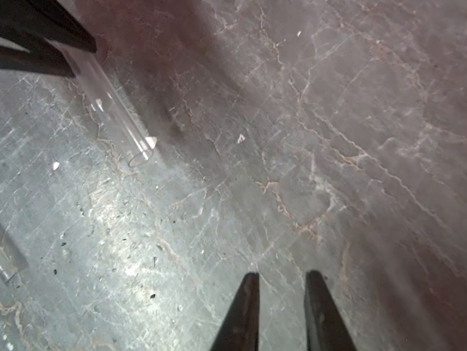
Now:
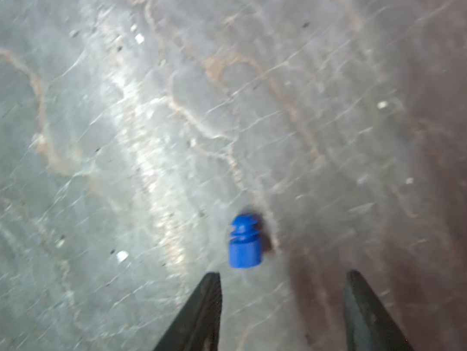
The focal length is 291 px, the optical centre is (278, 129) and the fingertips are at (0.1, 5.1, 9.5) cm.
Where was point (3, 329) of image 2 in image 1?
out of view
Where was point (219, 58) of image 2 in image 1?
[79, 348]
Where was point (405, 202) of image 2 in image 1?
out of view
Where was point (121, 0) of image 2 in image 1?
out of view
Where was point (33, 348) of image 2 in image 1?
out of view
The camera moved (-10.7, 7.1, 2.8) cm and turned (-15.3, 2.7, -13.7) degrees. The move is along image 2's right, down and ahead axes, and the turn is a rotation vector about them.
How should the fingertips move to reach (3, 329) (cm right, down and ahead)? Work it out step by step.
In image 1: out of view, so can't triangulate
Estimated depth ≈ 14.4 cm
Right of the camera ≈ -13.6 cm
Down from the camera ≈ 9.3 cm
Offset = (right, down, depth) − fingertips = (-13.6, 9.3, 14.4) − (0.1, 5.1, 9.5) = (-13.7, 4.2, 4.9) cm
Would closing now pinch that exact spot? no
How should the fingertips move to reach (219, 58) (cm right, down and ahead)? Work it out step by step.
In image 1: (79, 348)
Lens distortion: small
Without the rotation = (79, 348) rotated by (15.3, -2.7, 13.7) degrees = (51, 203)
Shift in x = 51 − 219 = -168 px
Pixels from centre = 51 − 278 = -227 px
Depth = (focal length × move right − pixels from centre × move ahead) / shift = (291 × (-10.7) − (-227) × 2.8) / (-168) = (-3113.7 − (-635.6)) / (-168) = -2478.1 / (-168) = 14.8 cm
Right of the camera ≈ -3.0 cm
Down from the camera ≈ -3.3 cm
Offset = (right, down, depth) − fingertips = (-3.0, -3.3, 14.8) − (0.1, 5.1, 9.5) = (-3.1, -8.4, 5.3) cm
Would closing now pinch that exact spot? no
